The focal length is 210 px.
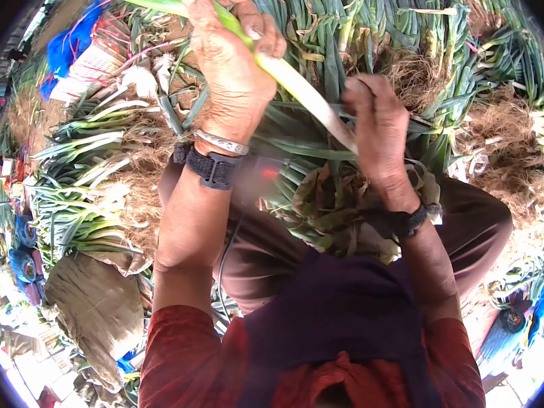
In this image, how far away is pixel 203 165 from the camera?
0.188 meters

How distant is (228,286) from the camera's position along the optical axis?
33.0 cm

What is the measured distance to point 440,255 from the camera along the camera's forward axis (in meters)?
0.206

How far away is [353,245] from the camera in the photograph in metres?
0.499

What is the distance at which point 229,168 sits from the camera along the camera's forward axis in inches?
7.66

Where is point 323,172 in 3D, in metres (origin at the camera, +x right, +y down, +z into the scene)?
(0.132, -0.080, 0.522)

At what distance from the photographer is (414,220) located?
20.5 centimetres

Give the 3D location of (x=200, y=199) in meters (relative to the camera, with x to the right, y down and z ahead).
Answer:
(-0.073, -0.004, 0.205)

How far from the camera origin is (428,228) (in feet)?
0.677

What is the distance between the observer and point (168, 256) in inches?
9.01

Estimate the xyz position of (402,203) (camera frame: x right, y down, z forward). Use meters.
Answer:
(0.145, -0.001, 0.200)

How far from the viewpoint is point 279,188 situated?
0.588 m
